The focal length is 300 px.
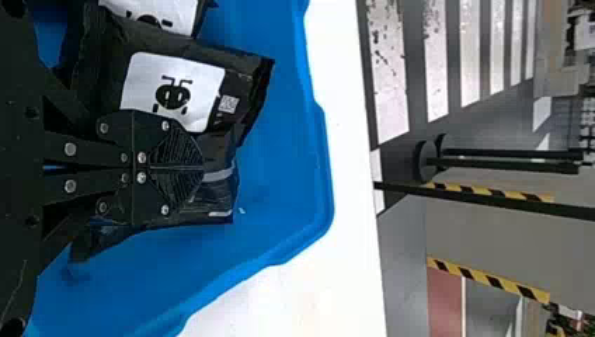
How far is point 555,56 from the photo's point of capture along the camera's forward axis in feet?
18.07

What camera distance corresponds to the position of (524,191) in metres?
1.99

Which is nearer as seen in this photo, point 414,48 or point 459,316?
point 414,48

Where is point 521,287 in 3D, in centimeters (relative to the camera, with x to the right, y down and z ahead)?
(152.7, 82.0, 205.5)

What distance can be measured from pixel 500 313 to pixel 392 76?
4.49m

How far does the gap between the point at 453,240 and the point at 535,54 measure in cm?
459.2

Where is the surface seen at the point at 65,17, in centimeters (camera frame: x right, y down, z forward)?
(-15.3, -9.9, 19.8)

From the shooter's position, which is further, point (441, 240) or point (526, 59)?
point (526, 59)

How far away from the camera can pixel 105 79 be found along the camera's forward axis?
0.590ft

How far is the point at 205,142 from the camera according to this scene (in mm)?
221

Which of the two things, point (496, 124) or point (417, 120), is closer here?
point (417, 120)

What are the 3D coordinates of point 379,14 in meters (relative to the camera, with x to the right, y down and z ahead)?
(0.480, -0.898, 1.774)

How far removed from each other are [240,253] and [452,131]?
2911mm

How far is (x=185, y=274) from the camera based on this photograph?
226 mm

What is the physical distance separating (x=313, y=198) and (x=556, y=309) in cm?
1014.8

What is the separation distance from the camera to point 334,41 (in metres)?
0.38

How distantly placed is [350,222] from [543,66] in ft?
22.18

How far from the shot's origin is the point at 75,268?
21.6 cm

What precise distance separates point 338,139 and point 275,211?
0.496ft

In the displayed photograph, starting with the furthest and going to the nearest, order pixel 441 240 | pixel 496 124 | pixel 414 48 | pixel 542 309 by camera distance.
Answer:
1. pixel 542 309
2. pixel 496 124
3. pixel 441 240
4. pixel 414 48

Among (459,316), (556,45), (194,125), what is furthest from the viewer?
(556,45)

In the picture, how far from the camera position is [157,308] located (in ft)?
0.65

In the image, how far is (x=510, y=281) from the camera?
209.5 cm
